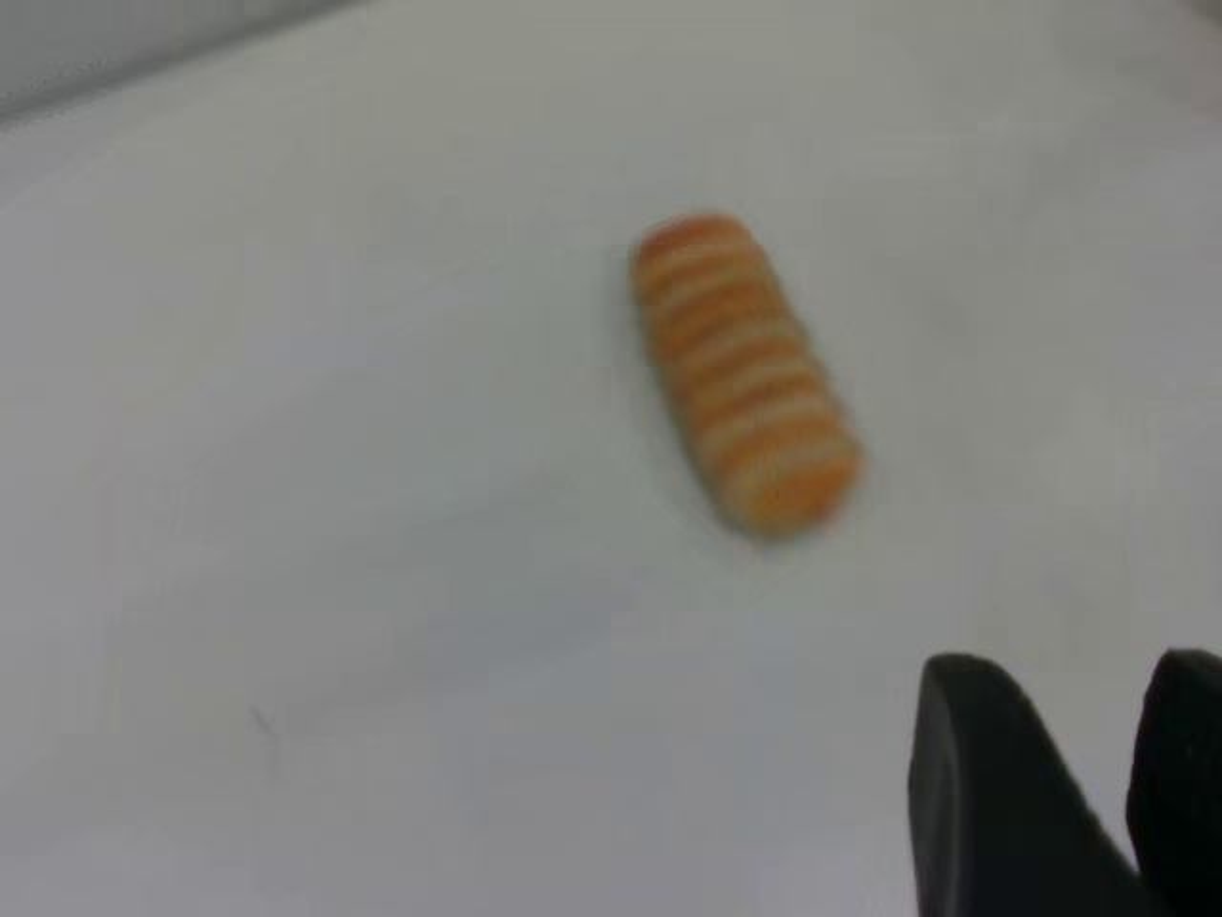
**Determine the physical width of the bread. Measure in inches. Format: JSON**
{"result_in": 2.4}

